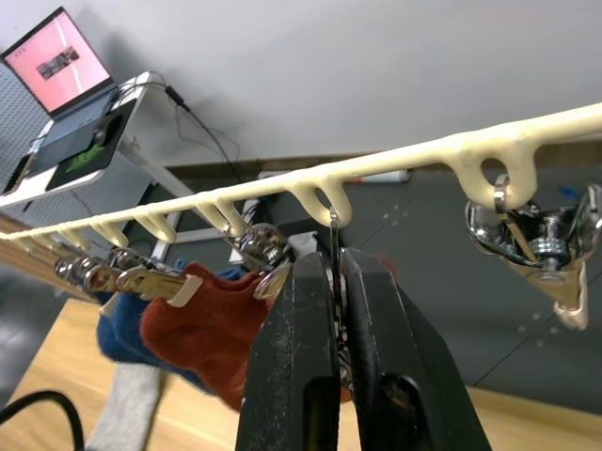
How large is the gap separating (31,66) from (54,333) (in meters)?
1.025

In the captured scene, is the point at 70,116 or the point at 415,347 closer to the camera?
the point at 415,347

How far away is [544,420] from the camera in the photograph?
253 mm

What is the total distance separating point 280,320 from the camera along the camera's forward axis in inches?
2.78

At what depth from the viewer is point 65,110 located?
4.034ft

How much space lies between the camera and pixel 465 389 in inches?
2.38

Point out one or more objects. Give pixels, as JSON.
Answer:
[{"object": "clip", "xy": [335, 246]}]

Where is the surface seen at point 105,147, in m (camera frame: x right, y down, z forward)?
(-0.520, -0.200, 0.967)

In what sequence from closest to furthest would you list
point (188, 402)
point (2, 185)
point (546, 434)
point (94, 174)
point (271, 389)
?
point (271, 389) < point (546, 434) < point (188, 402) < point (94, 174) < point (2, 185)

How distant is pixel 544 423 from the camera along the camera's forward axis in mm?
252

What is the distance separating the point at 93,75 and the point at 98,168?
0.407 m

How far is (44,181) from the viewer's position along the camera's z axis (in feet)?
3.419

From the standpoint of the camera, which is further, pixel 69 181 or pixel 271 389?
pixel 69 181

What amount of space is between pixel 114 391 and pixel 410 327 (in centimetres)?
47.8

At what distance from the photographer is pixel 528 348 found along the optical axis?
84.3 centimetres

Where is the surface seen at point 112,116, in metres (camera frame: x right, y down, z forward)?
(-0.528, -0.297, 1.015)

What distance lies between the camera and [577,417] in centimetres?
24.7

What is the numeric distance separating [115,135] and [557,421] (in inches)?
41.78
